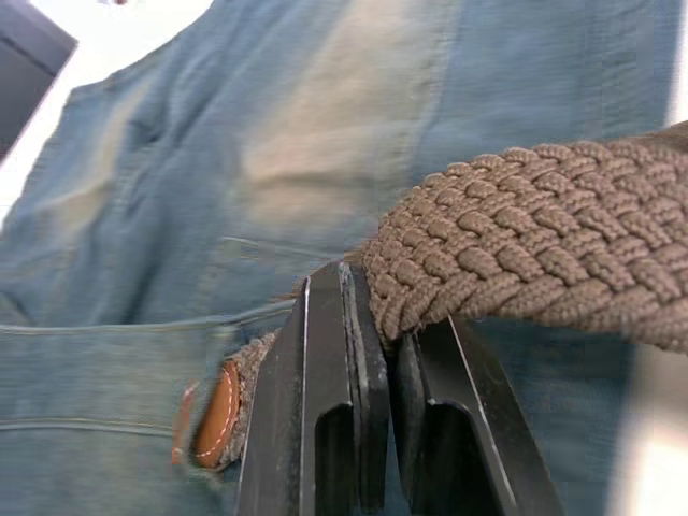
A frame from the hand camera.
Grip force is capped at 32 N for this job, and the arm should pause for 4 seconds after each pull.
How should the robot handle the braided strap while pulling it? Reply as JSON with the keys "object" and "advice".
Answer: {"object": "braided strap", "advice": "Keep a firm grip and pull slowly along its length, easing off if it snags on the denim so the weave and fabric aren't strained."}
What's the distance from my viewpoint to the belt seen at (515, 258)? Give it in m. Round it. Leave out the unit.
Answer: 0.06
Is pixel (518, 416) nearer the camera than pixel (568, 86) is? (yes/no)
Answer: Yes.
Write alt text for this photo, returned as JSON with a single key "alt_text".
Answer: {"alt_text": "Close-up of black gripper fingers pinching a brown braided belt on worn blue denim."}
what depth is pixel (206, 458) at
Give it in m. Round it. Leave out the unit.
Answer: 0.12
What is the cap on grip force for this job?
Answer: 32 N
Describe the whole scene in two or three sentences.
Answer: A black two-fingered gripper is holding a brown woven belt over a pair of faded blue jeans. The belt runs through the waistband area, where a piece of tan leather with stitching shows beside a loop. The jeans lie on a pale surface, with a dark object in the upper left corner.
